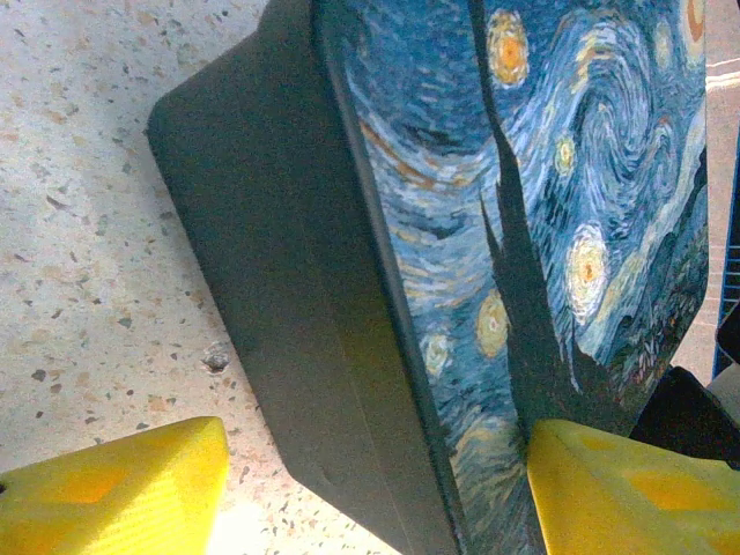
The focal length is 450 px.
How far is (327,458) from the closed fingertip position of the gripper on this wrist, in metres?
0.02

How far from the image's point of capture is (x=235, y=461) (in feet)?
0.42

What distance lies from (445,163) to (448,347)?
0.093ft

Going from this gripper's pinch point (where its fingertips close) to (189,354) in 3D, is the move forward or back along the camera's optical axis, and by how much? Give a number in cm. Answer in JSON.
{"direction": "forward", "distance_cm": 2.5}

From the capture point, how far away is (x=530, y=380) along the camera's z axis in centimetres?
8.9

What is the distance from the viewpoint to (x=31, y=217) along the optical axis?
9.4cm

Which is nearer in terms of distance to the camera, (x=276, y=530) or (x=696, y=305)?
(x=276, y=530)

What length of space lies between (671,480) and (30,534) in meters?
0.09

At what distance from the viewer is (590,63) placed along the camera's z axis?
0.09m

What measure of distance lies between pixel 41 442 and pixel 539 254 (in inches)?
4.46

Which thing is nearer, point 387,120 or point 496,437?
point 387,120

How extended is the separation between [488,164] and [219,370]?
91mm

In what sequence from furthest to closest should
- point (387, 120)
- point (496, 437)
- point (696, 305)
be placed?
point (696, 305), point (496, 437), point (387, 120)

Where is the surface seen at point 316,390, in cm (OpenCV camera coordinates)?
(-1.1, 2.4, 9.5)

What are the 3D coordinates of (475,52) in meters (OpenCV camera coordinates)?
(0.016, -0.035, 0.069)

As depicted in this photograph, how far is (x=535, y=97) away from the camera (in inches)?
3.20

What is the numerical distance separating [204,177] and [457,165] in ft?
0.17

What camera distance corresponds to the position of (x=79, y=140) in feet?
0.33

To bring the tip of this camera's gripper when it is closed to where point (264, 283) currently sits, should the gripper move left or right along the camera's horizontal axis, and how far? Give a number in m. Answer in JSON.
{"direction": "left", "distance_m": 0.023}

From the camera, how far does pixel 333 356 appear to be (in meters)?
0.08

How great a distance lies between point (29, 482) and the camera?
0.07 metres

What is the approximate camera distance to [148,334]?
11.2 centimetres

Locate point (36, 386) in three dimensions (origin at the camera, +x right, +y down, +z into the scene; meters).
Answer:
(-0.073, 0.024, 0.097)

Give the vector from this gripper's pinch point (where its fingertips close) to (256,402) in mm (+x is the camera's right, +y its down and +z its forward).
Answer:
(-35, 3, 40)

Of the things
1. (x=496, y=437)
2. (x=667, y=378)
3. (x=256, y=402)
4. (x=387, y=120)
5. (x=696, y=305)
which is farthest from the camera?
(x=667, y=378)

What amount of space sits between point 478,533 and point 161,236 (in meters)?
0.10
